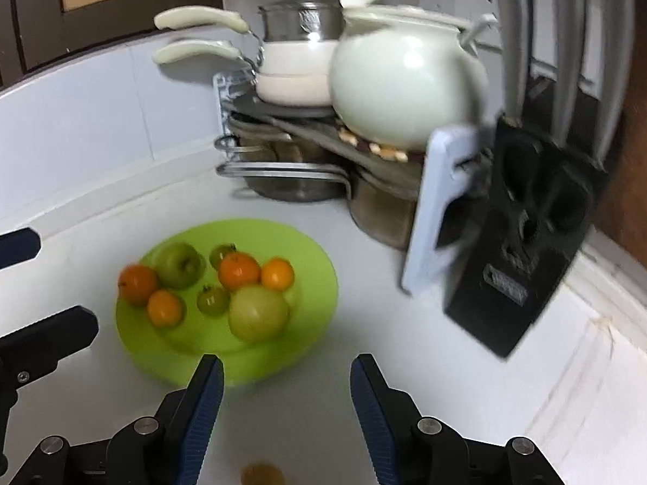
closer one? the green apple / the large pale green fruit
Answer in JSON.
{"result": "large pale green fruit"}
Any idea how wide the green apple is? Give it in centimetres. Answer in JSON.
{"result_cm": 4.9}
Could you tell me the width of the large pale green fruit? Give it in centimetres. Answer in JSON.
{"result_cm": 5.1}
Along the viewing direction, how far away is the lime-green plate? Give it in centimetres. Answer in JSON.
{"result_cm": 27.5}
